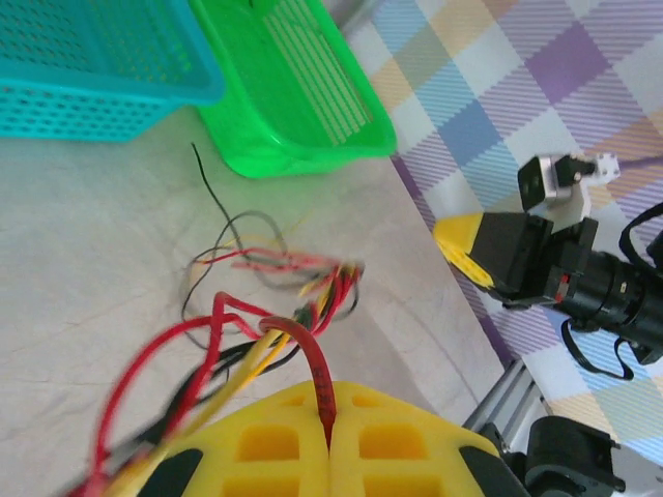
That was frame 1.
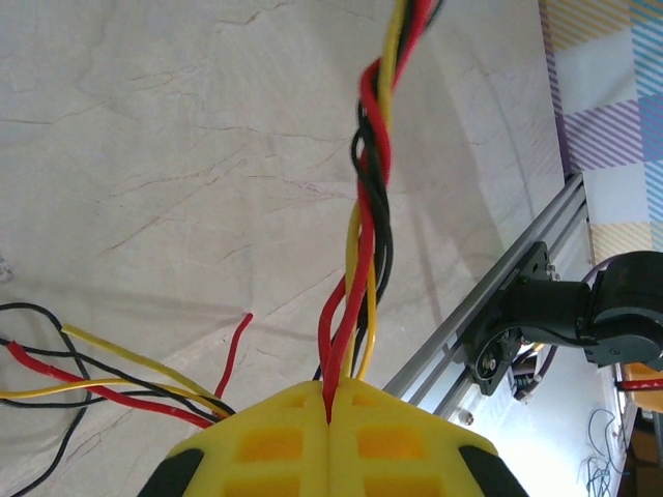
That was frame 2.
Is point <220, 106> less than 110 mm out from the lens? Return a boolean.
false
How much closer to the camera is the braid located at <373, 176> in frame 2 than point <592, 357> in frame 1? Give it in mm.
562 mm
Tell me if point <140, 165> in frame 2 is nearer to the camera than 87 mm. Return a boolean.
false
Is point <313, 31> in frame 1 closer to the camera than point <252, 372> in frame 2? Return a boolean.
false
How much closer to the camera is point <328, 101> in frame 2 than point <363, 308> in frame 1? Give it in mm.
250 mm
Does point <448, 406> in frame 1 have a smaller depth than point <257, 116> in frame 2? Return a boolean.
false
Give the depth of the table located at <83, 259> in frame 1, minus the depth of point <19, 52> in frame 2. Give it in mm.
160 mm
